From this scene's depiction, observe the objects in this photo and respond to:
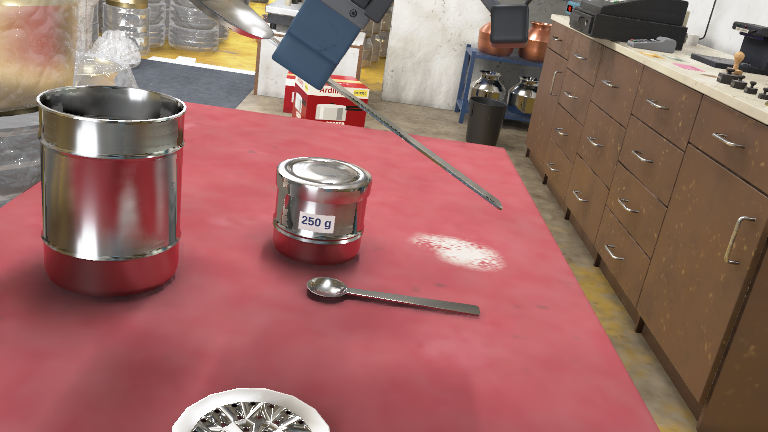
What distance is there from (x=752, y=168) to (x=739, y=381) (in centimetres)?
55.5

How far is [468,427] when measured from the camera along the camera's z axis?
48.6 centimetres

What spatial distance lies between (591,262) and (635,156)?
54.7cm

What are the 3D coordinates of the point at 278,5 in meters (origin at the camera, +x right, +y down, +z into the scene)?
(-0.712, -1.420, 4.728)

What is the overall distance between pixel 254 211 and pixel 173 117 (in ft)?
0.82

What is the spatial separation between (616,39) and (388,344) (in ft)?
8.70

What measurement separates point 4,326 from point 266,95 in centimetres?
438.8

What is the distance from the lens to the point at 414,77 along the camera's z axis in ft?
16.85

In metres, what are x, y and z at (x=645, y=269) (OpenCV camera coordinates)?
(0.862, 0.176, 2.311)

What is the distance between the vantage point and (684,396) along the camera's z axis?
2.02m

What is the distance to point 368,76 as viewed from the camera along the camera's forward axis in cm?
601.8

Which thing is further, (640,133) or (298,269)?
(640,133)

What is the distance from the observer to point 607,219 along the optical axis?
8.912 feet

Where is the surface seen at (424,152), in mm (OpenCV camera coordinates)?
(28, -45, 491)

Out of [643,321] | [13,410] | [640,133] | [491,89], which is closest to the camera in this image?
[13,410]

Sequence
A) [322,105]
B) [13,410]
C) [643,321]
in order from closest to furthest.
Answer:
[13,410]
[643,321]
[322,105]

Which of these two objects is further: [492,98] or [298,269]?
[492,98]

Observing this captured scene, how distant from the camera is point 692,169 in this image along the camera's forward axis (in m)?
2.08

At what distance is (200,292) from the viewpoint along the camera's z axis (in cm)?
60.4

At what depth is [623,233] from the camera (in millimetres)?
2539

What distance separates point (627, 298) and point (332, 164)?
2.06 m

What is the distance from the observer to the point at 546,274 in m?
0.74

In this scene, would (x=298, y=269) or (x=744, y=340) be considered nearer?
(x=298, y=269)
